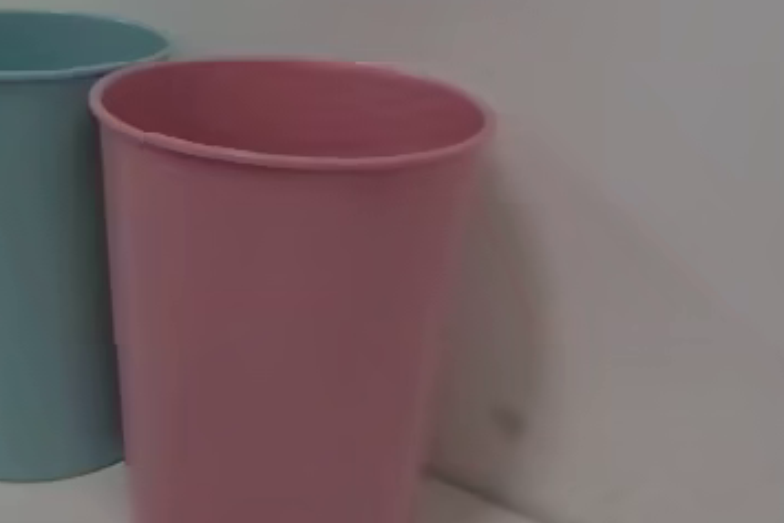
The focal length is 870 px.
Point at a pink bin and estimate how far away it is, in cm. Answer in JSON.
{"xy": [277, 283], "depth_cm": 31.2}
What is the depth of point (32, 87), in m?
0.364
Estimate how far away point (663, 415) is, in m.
0.413
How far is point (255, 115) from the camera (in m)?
0.425
